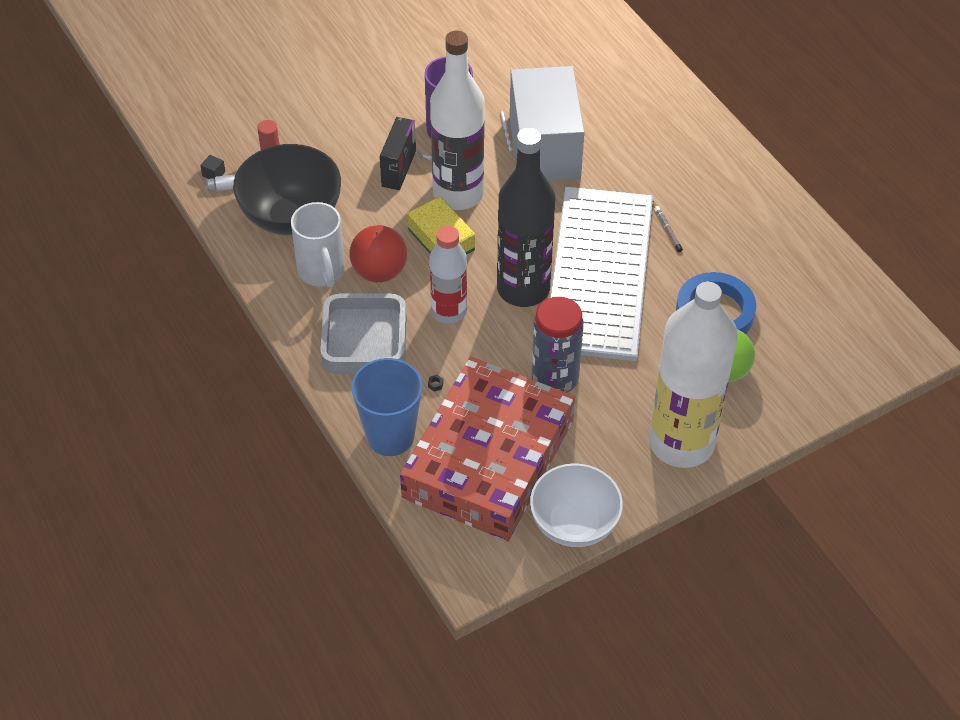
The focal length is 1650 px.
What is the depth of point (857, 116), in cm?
369.0
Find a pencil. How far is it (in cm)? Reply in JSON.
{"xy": [667, 227], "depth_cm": 240.8}
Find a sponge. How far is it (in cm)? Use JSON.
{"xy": [435, 218], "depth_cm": 237.9}
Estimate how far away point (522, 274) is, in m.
2.272
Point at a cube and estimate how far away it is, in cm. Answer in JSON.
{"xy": [212, 167], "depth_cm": 245.5}
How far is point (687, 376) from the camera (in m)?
2.012
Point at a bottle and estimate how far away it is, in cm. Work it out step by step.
Location: (525, 227)
Opposite edges: (498, 216), (553, 218)
Size in pixels = sqrt((553 - 498)**2 + (218 - 216)**2) = 55 px
Real size ~ 7.3 cm
Distance from the camera = focal length * real size / size in pixels = 1650 * 7.3 / 55 = 219.0 cm
